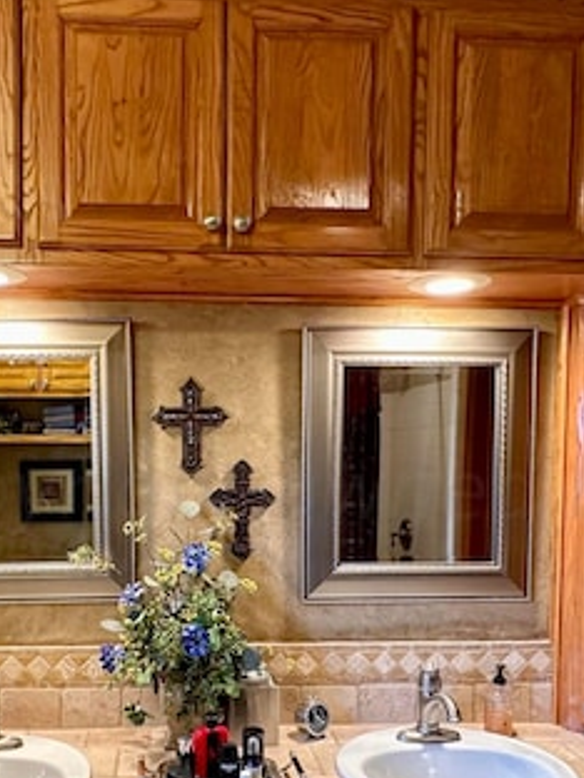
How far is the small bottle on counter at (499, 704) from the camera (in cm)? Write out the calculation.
Endpoints: (497, 662), (505, 735)
True size ≈ 18.1 cm
Size in the image = √((505 - 497)² + (735 - 662)²) = 73 px
Focal length ≈ 770 px
Depth = focal length × true size / size in the image = 770 × 18.1 / 73 = 190.9 cm
